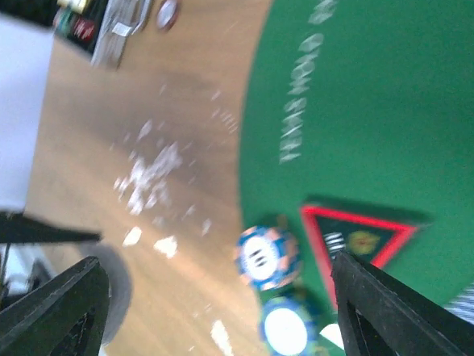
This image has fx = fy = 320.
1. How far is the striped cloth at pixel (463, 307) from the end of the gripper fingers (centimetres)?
Around 12.3 cm to the striped cloth at pixel (463, 307).
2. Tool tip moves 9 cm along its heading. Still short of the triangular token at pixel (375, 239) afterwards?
no
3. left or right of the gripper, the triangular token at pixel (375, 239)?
Hmm, right.
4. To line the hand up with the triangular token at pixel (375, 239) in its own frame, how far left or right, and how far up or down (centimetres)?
In the gripper's frame, pointing the fingers straight at the triangular token at pixel (375, 239) calls for a shift of 8.0 cm to the right and 3.5 cm down.
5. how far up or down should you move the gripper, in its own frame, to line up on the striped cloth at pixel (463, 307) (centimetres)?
The up/down offset of the striped cloth at pixel (463, 307) from the tool axis, in the gripper's own frame, is 4.9 cm down.
